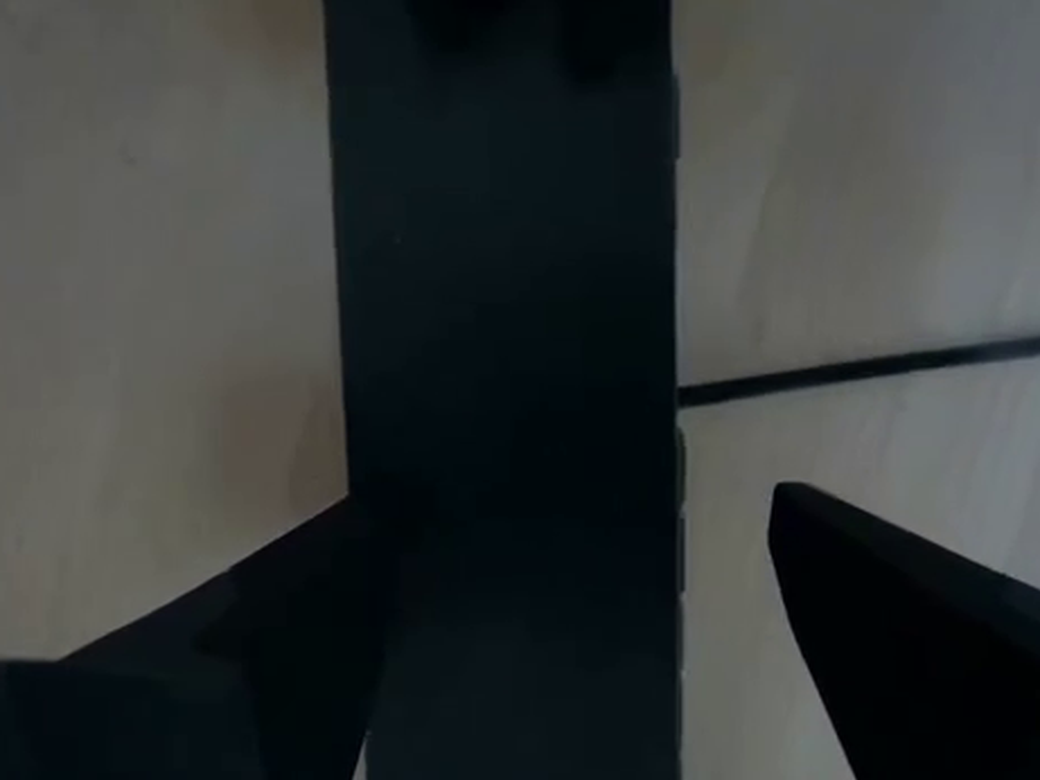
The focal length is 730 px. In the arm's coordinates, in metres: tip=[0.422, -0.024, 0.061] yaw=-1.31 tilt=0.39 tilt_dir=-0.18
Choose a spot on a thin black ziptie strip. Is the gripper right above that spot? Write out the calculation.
Thin black ziptie strip: at (716, 393)
Going straight down, the gripper lands at: (592, 511)
Error right in the picture ≈ 0.043 m
Error up in the picture ≈ 0.018 m
Picture right, in the arm's axes = (cos(yaw), sin(yaw)) = (cos(-1.31), sin(-1.31)) = (0.258, -0.966)
Picture up, in the arm's axes = (-sin(yaw), cos(yaw)) = (0.966, 0.258)
Move = error right · picture right + error up · picture up = 0.043 · (0.258, -0.966) + 0.018 · (0.966, 0.258) = (0.028, -0.037) m
New position = tip + move = (0.422, -0.024) + (0.028, -0.037) = (0.450, -0.061) m
Length of the move = √(0.028² + (-0.037)²) = 0.046 m
Lined up (within 0.02 m)? 0.046 ≥ 0.02, so no
